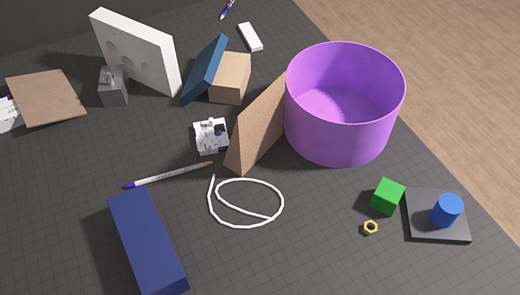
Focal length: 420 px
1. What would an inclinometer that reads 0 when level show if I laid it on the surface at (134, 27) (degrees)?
0
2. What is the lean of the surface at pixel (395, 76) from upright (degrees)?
0
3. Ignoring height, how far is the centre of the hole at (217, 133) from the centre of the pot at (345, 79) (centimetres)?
21
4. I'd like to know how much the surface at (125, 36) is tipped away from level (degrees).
90
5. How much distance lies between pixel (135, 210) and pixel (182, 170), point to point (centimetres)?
12
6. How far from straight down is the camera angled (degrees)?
37
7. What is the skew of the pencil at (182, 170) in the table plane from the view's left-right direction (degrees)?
19
